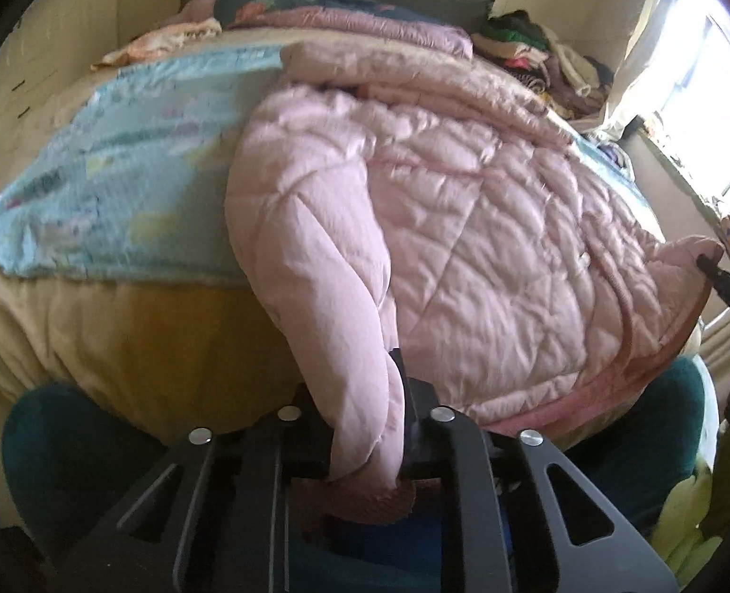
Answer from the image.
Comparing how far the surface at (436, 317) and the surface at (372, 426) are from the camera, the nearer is the surface at (372, 426).
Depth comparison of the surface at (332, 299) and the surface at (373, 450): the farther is the surface at (332, 299).
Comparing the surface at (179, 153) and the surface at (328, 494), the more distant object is the surface at (179, 153).
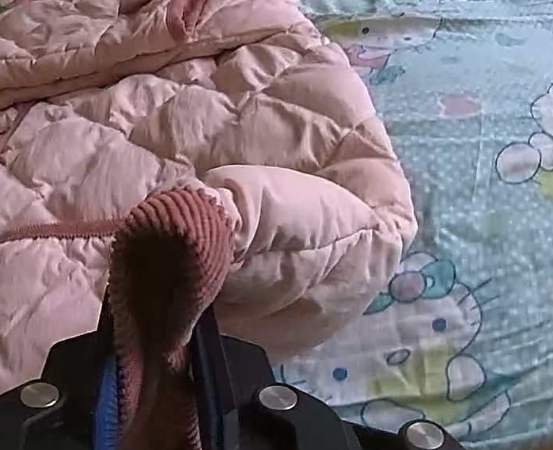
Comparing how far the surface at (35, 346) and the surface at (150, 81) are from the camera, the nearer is the surface at (35, 346).
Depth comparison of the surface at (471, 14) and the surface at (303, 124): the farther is the surface at (471, 14).
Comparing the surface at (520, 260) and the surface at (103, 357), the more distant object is the surface at (520, 260).
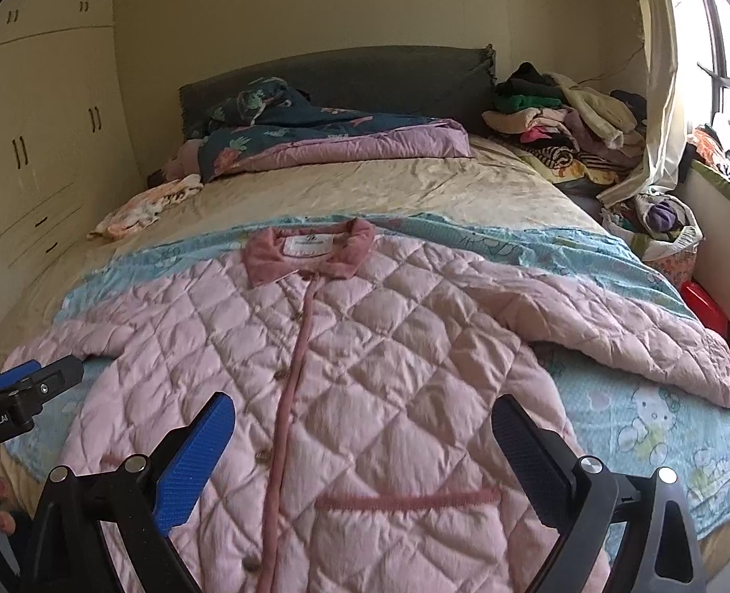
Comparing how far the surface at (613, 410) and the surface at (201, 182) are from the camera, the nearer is the surface at (613, 410).
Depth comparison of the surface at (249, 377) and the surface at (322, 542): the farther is the surface at (249, 377).
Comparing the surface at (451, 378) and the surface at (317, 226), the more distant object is the surface at (317, 226).
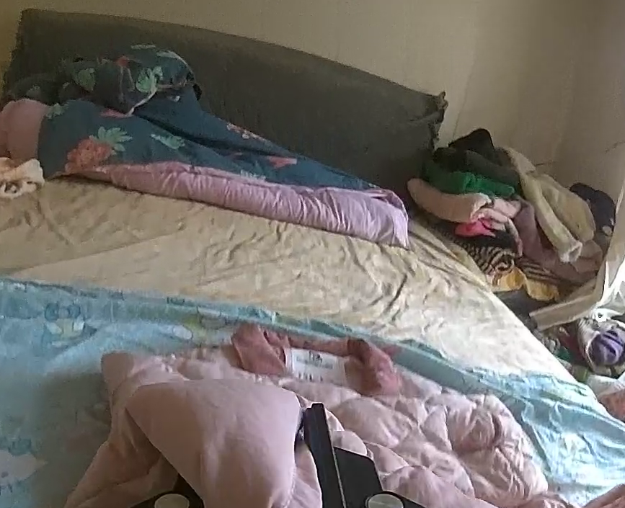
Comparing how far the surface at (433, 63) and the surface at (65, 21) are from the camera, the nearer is the surface at (65, 21).
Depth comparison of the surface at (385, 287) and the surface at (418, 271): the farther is the surface at (418, 271).
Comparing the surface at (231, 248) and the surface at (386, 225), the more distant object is the surface at (386, 225).
